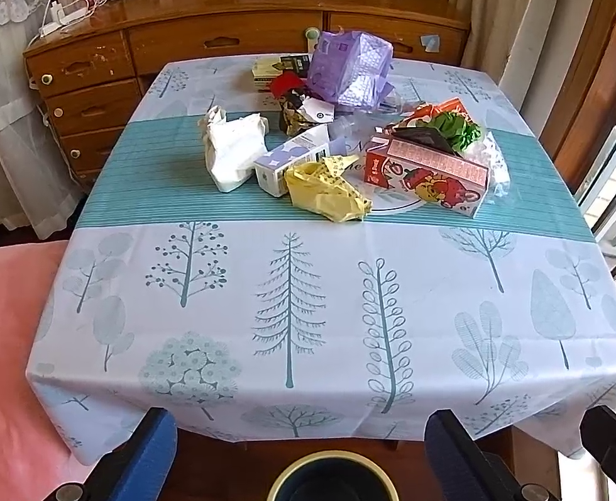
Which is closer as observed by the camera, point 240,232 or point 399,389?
point 399,389

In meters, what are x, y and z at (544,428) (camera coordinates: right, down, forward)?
(0.351, 0.243, 0.443)

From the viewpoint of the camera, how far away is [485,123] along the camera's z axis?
58.5 centimetres

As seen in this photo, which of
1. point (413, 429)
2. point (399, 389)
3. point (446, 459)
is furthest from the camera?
point (413, 429)

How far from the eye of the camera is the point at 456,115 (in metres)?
0.40

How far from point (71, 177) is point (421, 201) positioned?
136.0cm

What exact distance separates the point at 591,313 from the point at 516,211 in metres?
0.16

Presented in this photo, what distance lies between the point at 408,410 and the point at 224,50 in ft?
3.07

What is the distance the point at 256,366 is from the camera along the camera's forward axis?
1.043 ft

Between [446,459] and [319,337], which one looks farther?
[319,337]

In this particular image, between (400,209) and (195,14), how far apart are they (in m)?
0.77

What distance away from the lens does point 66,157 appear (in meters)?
1.21

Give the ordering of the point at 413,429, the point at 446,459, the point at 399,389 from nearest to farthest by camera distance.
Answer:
1. the point at 446,459
2. the point at 399,389
3. the point at 413,429

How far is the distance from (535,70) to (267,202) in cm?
79.2

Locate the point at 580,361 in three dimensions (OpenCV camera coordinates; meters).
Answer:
(0.286, 0.102, 0.318)

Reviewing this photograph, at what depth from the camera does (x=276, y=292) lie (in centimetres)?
36.7

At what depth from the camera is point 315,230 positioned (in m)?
0.42

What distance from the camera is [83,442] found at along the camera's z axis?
385 millimetres

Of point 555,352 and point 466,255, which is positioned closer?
point 555,352

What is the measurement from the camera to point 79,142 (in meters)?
1.11

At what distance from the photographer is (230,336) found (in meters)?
0.34

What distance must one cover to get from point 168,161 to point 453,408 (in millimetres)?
463

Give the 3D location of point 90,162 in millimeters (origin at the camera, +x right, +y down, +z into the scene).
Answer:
(-747, -334, 1181)
